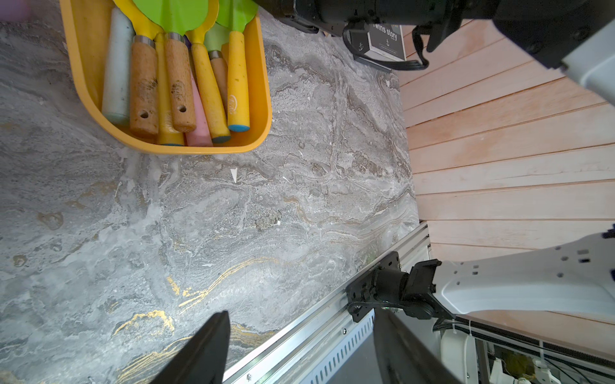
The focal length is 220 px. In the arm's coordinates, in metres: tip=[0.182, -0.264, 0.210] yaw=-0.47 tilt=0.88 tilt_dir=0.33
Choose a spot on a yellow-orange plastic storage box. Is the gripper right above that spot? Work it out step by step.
Yellow-orange plastic storage box: pixel (86, 15)
Going straight down, the gripper lands at: (190, 261)
Gap right in the picture ≈ -0.101 m
Gap up in the picture ≈ 0.219 m
Picture right, in the arm's axes = (cos(yaw), sin(yaw)) = (cos(-0.47), sin(-0.47)) = (0.892, -0.453)
Picture up, in the arm's axes = (-sin(yaw), cos(yaw)) = (0.453, 0.892)
Move = gap right × picture right + gap up × picture up = -0.101 × (0.892, -0.453) + 0.219 × (0.453, 0.892) = (0.009, 0.241) m
Goal = tip + move = (0.182, -0.264) + (0.009, 0.241) = (0.191, -0.023) m
Distance to move = √(0.009² + 0.241²) = 0.241 m
Lined up (within 0.02 m)? 0.241 ≥ 0.02, so no
